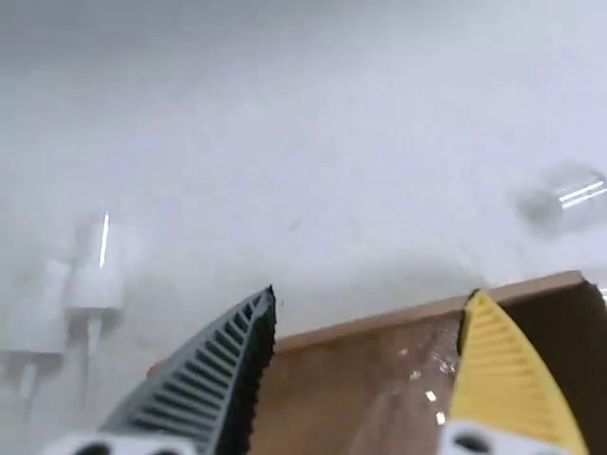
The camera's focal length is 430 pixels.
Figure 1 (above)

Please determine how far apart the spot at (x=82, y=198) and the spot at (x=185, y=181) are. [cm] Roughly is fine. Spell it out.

five centimetres

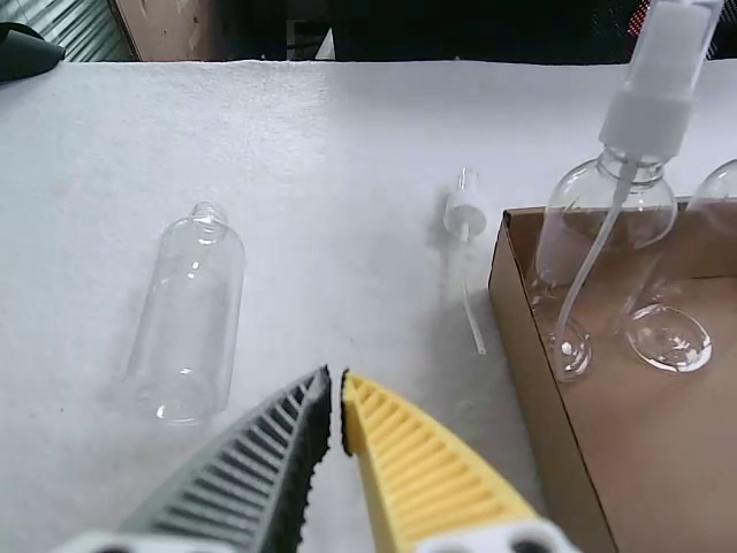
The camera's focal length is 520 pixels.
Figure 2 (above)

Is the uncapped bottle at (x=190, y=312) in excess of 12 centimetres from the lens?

yes

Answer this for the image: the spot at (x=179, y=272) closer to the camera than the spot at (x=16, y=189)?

yes

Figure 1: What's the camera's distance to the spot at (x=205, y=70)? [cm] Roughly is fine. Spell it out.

twenty-four centimetres

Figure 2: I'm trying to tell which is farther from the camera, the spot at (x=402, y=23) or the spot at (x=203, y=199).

the spot at (x=402, y=23)

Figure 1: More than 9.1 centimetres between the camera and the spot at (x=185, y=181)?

yes

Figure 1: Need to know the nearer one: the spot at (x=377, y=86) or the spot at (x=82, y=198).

the spot at (x=82, y=198)

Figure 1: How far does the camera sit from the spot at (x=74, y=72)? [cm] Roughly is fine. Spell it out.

twenty-three centimetres

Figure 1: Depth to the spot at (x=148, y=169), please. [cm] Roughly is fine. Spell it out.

twenty-two centimetres

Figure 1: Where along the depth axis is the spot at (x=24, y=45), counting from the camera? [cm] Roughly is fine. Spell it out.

twenty-three centimetres

